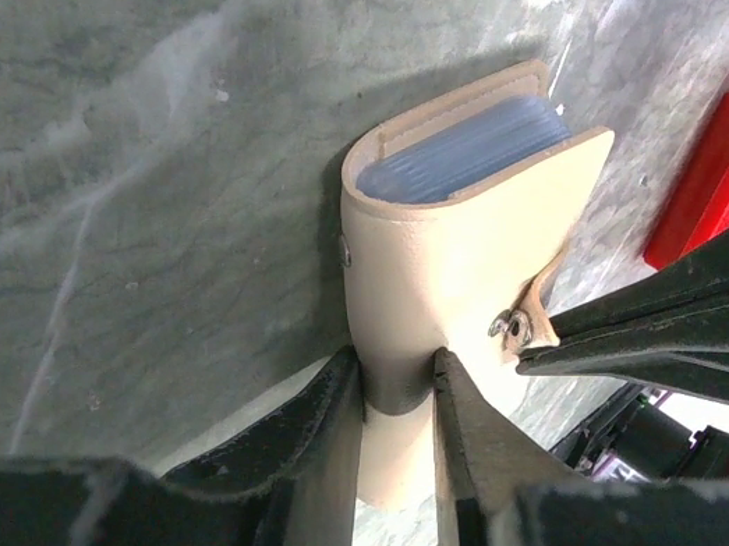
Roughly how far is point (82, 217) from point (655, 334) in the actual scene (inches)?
Approximately 4.9 inches.
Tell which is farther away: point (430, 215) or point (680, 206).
Point (680, 206).
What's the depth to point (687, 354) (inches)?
Approximately 5.8 inches.
